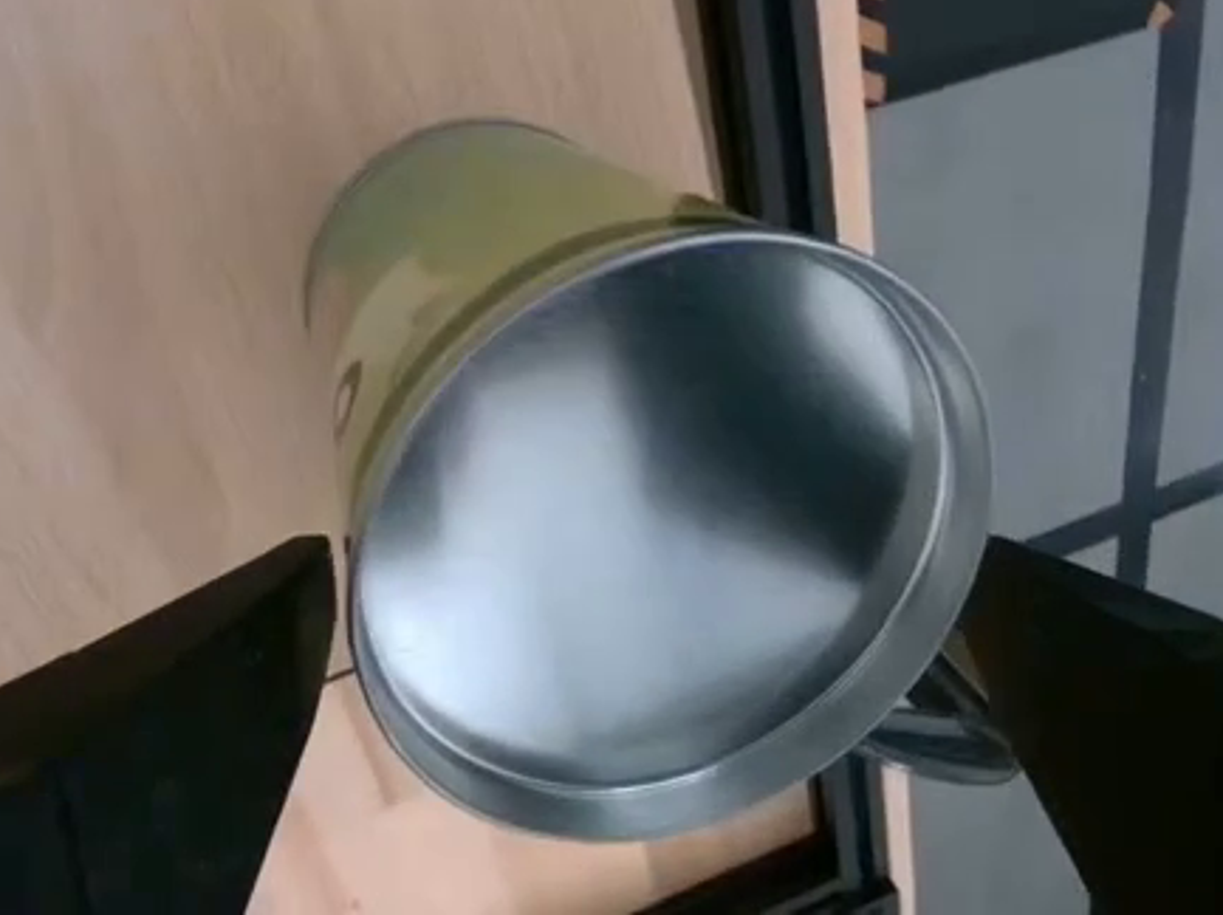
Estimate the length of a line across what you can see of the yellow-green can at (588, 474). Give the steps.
True size ≈ 8.2 cm
Edges: (343, 508), (984, 420)
Size in pixels = √((984 − 343)² + (508 − 420)²) = 647 px
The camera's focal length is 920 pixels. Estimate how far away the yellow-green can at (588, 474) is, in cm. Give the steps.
Depth = focal length × true size / size in pixels = 920 × 8.2 / 647 = 11.7 cm
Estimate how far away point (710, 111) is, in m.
0.208
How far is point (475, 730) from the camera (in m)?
0.124
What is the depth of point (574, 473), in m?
0.125
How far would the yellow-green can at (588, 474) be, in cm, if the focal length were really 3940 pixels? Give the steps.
Depth = focal length × true size / size in pixels = 3940 × 8.2 / 647 = 49.9 cm
